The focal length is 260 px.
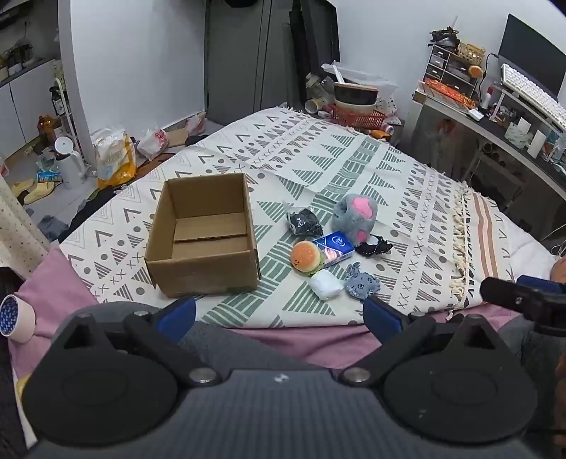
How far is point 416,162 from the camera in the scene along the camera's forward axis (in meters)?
0.726

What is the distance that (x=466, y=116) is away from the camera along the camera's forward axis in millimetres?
590

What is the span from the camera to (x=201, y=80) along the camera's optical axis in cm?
155.4

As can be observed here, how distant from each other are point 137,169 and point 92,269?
1.110 m

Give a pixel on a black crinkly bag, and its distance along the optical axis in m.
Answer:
(303,221), 0.469 m

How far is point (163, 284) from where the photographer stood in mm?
348

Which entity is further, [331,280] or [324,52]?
[324,52]

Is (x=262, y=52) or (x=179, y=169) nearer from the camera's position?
(x=179, y=169)

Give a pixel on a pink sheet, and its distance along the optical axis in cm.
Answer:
(311,339), 34.7 cm

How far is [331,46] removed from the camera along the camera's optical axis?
3.251 ft

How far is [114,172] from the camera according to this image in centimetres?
115.0

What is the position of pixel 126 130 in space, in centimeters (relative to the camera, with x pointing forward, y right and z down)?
(125.3, -89.3, -60.7)

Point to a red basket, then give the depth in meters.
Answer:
(357,118), 0.821 meters

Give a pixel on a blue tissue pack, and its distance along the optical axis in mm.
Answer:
[334,248], 450 mm

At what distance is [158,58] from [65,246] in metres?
1.321

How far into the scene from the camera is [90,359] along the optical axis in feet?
0.179

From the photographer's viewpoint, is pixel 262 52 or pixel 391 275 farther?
pixel 262 52

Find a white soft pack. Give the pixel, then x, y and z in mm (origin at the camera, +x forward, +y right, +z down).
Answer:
(326, 284), at (384, 69, 74)

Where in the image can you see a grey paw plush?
(356, 214)

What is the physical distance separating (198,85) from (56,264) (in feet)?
5.304

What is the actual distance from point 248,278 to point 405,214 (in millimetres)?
402

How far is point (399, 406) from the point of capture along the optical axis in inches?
1.79

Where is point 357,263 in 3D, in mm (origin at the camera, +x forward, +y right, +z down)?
(438, 132, 49)
